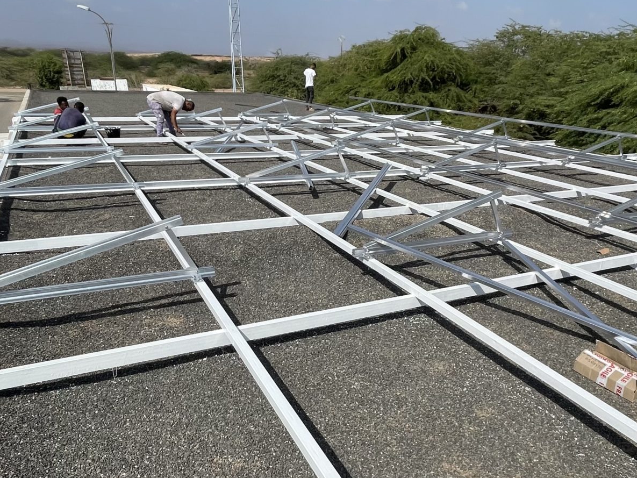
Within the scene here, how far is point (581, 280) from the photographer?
14.2ft

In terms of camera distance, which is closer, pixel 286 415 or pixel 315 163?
pixel 286 415

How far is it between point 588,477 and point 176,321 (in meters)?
2.77

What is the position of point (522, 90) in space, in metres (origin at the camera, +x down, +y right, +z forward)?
(-4.70, 6.62, 17.56)

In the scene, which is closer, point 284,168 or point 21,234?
point 21,234

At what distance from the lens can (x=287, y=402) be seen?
2.66m

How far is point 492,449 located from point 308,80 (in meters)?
18.2

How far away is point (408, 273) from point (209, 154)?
6.10 meters

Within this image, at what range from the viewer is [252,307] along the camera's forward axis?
160 inches

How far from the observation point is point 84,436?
8.99ft

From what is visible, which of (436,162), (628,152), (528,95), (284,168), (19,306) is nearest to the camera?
(19,306)

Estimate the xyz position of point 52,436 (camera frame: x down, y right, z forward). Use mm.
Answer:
(950, -1230, 2749)

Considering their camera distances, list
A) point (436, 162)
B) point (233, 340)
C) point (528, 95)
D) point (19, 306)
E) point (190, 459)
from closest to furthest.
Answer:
point (190, 459) → point (233, 340) → point (19, 306) → point (436, 162) → point (528, 95)

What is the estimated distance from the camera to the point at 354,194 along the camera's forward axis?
7.52m

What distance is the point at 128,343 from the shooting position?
11.9 feet

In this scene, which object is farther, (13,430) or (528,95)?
(528,95)

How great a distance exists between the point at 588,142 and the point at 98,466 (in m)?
14.1

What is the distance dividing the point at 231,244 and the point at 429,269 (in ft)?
6.31

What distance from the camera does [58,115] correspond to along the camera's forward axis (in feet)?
38.6

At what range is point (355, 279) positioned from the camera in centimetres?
451

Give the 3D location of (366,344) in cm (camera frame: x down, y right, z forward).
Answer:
(69, 32, 350)

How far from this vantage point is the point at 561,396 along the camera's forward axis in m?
2.84

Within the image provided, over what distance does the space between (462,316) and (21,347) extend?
8.87ft
